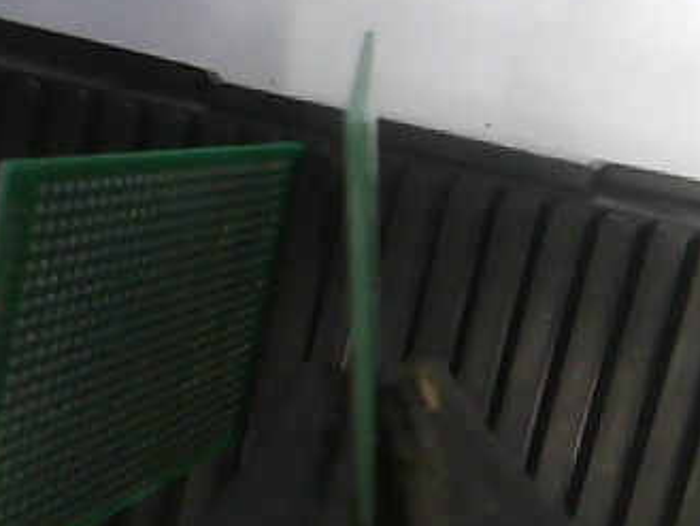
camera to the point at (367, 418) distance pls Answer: 107 mm.
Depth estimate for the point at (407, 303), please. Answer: 199 mm.
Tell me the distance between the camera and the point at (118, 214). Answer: 147 mm.
